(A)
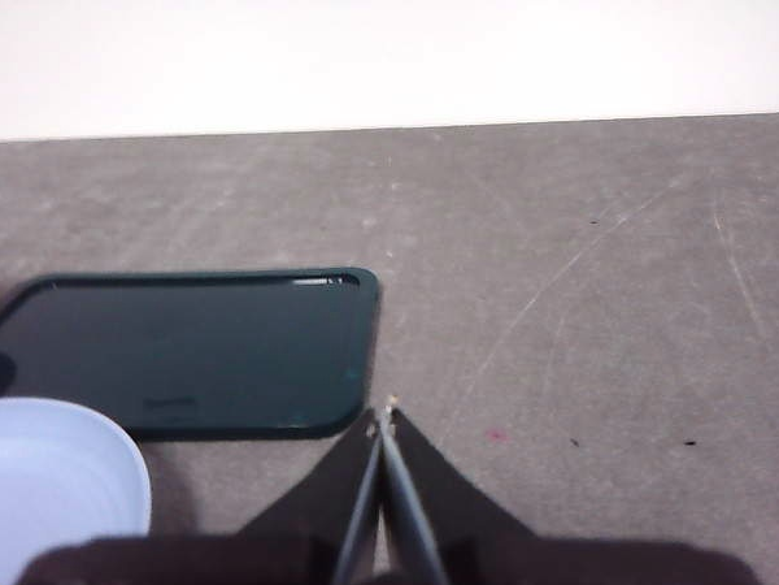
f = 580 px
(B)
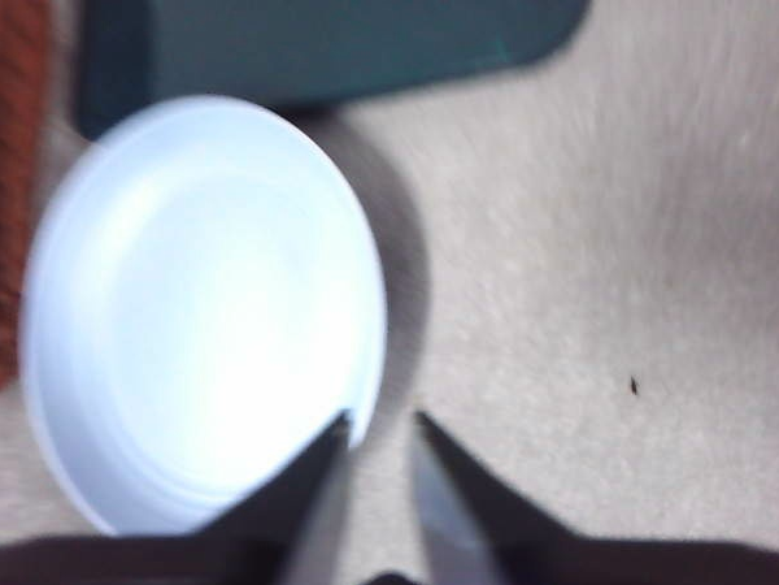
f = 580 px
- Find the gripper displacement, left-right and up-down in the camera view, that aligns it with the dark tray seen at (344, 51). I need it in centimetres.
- It needs 1.6 centimetres to the left and 8.4 centimetres up.
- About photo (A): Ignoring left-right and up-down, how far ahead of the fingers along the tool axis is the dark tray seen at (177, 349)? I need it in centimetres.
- Around 22.0 centimetres to go.
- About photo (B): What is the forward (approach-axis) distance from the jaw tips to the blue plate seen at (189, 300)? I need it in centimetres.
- Around 16.3 centimetres forward.
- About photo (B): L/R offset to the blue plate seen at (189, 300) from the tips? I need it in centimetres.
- 9.3 centimetres to the left, approximately.
